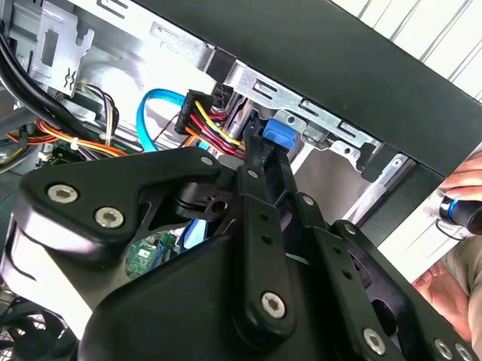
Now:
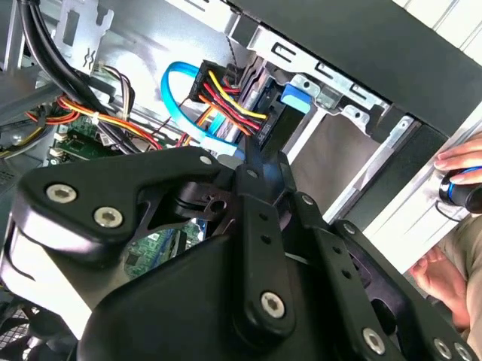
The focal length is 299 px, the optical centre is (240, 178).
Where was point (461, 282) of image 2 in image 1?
[462, 297]
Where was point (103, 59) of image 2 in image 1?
[87, 77]
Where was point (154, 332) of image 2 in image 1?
on the gripper
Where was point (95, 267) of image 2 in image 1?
on the gripper
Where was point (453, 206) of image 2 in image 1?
[453, 225]
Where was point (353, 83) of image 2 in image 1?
[341, 121]
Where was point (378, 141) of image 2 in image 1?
[369, 180]
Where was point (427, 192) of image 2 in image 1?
[427, 210]
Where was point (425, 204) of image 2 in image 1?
[426, 221]
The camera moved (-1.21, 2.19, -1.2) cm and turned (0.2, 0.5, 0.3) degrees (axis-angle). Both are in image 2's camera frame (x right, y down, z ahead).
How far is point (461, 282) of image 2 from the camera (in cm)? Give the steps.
In image 1: (462, 297)
Lens distortion: small
Corrected for the turn = (462, 297) rotated by (-0.2, -0.5, -0.3) degrees = (459, 296)
Parallax in y = 296 - 282 = 14 px
Pixels from centre = 296 - 178 = 118 px
Depth = (focal length * move down - pixels from centre * move ahead) / parallax = (299 * 2.19 - 118 * (-1.2)) / 14 = (654.81 - (-141.6)) / 14 = 796.41 / 14 = 56.9 cm
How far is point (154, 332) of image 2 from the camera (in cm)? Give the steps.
In image 1: it moves with the camera, so can't triangulate
Estimated depth ≈ 5.6 cm
